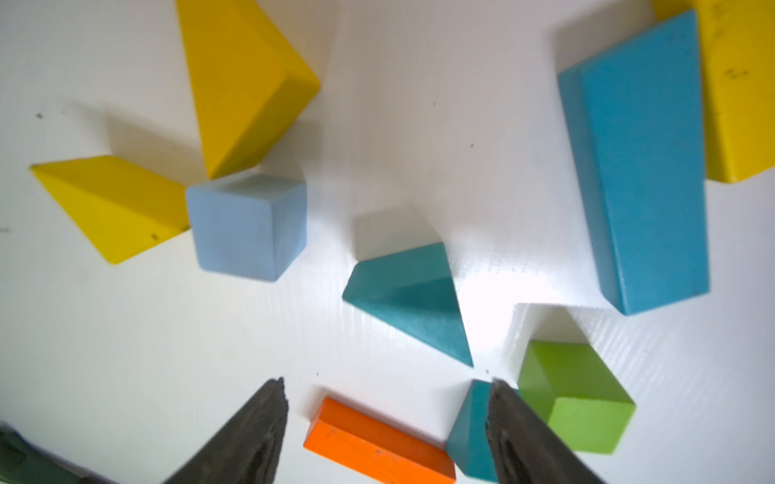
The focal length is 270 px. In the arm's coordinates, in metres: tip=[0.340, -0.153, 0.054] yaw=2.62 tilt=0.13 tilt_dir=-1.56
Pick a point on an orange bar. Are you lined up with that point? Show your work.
Orange bar: at (348, 437)
Spot straight below the gripper: (392, 316)
Gap right in the picture ~ -0.024 m
Gap up in the picture ~ -0.070 m
Picture right, in the arm's axes = (cos(yaw), sin(yaw)) = (cos(2.62), sin(2.62)) = (-0.867, 0.498)
Picture up, in the arm's axes = (-sin(yaw), cos(yaw)) = (-0.498, -0.867)
Move = gap right * picture right + gap up * picture up = -0.024 * (-0.867, 0.498) + (-0.070) * (-0.498, -0.867) = (0.056, 0.049) m
Target = tip + move = (0.340, -0.153) + (0.056, 0.049) = (0.396, -0.104) m
Distance to move = sqrt(0.056**2 + 0.049**2) = 0.074 m
Lined up (within 0.02 m)? 0.074 >= 0.02, so no
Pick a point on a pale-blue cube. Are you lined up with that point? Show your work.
Pale-blue cube: at (248, 207)
Spot straight below the gripper: (392, 316)
Gap right in the picture ~ -0.046 m
Gap up in the picture ~ 0.059 m
Picture right, in the arm's axes = (cos(yaw), sin(yaw)) = (cos(2.62), sin(2.62)) = (-0.867, 0.498)
Picture up, in the arm's axes = (-sin(yaw), cos(yaw)) = (-0.498, -0.867)
Move = gap right * picture right + gap up * picture up = -0.046 * (-0.867, 0.498) + 0.059 * (-0.498, -0.867) = (0.011, -0.074) m
Target = tip + move = (0.340, -0.153) + (0.011, -0.074) = (0.351, -0.227) m
Distance to move = sqrt(0.011**2 + (-0.074)**2) = 0.075 m
Lined up (within 0.02 m)? 0.075 >= 0.02, so no
